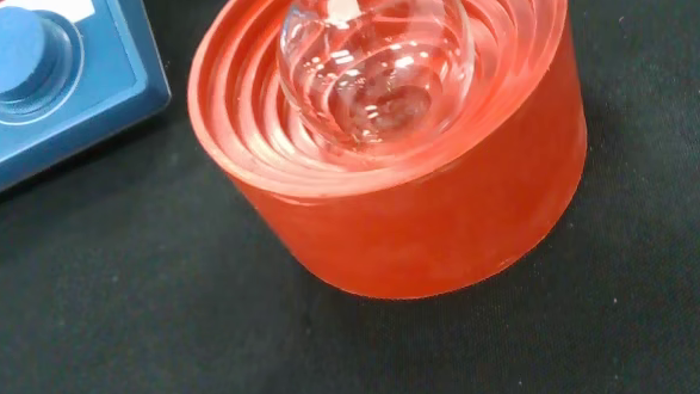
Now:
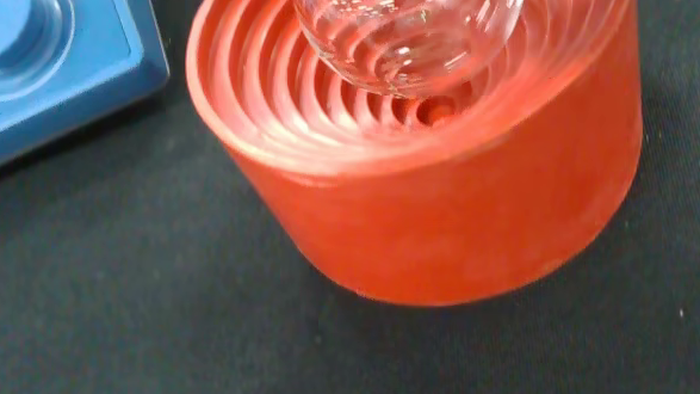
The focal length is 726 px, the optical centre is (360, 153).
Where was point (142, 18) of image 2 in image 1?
[144, 46]
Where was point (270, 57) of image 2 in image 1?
[261, 88]
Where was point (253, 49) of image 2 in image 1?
[246, 81]
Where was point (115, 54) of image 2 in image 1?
[121, 82]
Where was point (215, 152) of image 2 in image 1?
[214, 166]
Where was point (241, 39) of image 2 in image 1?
[235, 73]
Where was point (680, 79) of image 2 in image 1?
[620, 96]
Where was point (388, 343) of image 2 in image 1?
[369, 333]
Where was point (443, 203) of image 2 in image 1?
[408, 215]
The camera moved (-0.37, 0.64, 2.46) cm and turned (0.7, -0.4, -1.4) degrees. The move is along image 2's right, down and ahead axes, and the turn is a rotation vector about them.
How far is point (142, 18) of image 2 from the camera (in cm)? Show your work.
In image 1: (144, 46)
Lens distortion: small
Corrected for the turn = (144, 46) rotated by (-0.7, 0.4, 1.4) degrees = (152, 50)
Parallax in y = 50 - 18 = 32 px
Pixels from centre = 50 - 153 = -103 px
Depth = (focal length * move down - pixels from centre * move ahead) / parallax = (726 * 0.64 - (-103) * 2.46) / 32 = (464.64 - (-253.38)) / 32 = 718.02 / 32 = 22.4 cm
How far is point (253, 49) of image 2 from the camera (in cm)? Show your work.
In image 1: (246, 81)
Lens distortion: small
Corrected for the turn = (246, 81) rotated by (-0.7, 0.4, 1.4) degrees = (253, 87)
Parallax in y = 87 - 49 = 38 px
Pixels from centre = 87 - 153 = -66 px
Depth = (focal length * move down - pixels from centre * move ahead) / parallax = (726 * 0.64 - (-66) * 2.46) / 38 = (464.64 - (-162.36)) / 38 = 627 / 38 = 16.5 cm
